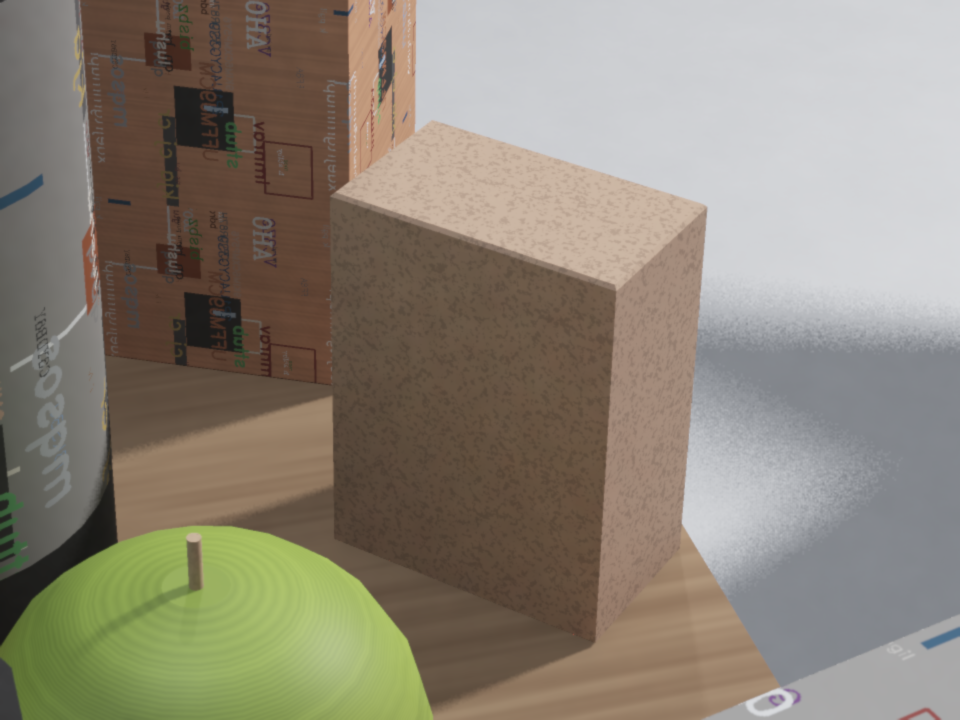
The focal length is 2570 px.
<question>Checking: how far is the box at <513, 373> from my camera right now? Answer in centimetres. Round it.</question>
<answer>Estimated at 51 cm.</answer>
<question>the depth at the spot at pixel <209, 555>? Answer in centimetres. Round it.</question>
<answer>About 44 cm.</answer>
<question>Give the depth of the spot at pixel <114, 261> relative to the camera. Answer in centimetres. Round it.</question>
<answer>The spot at pixel <114, 261> sits about 60 cm away.</answer>
<question>What's the distance from my viewpoint to the spot at pixel <730, 500>? Answer in centimetres. Round it.</question>
<answer>Looks like 165 cm.</answer>
<question>Compute the norm of the vector from the spot at pixel <711, 577> to the box at <513, 373>. Answer in centimetres. Round it.</question>
<answer>Best guess: 8 cm.</answer>
<question>Can you tell how far the spot at pixel <113, 378> is from the camera? Answer in centimetres. Round it.</question>
<answer>Looks like 61 cm.</answer>
<question>the depth at the spot at pixel <346, 661>? Answer in centimetres. Round it.</question>
<answer>Somewhere near 42 cm.</answer>
<question>I'd like the distance from the camera to the spot at pixel <89, 73>. Answer in centimetres. Round it.</question>
<answer>It's 57 cm away.</answer>
